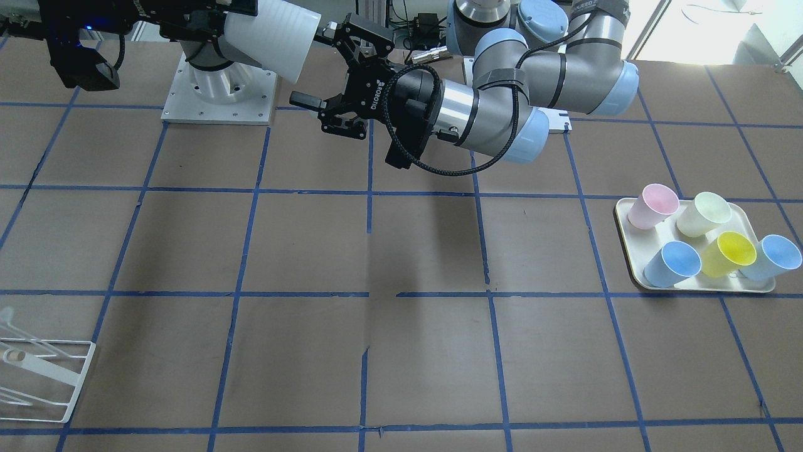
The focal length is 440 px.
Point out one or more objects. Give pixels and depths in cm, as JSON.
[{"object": "frosted white cup", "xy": [278, 39], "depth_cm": 44.8}, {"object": "pale green cup", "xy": [708, 210], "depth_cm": 93.3}, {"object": "blue cup at tray end", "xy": [776, 253], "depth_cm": 87.9}, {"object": "white wire cup rack", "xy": [37, 366], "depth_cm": 64.8}, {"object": "blue cup near pink", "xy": [676, 260], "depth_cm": 87.6}, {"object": "cream plastic tray", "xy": [660, 257], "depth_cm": 84.5}]
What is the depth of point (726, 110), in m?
1.151
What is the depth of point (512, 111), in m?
0.543
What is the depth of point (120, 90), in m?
1.090
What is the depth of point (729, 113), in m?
1.148
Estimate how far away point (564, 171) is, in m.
1.032
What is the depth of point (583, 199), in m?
0.986
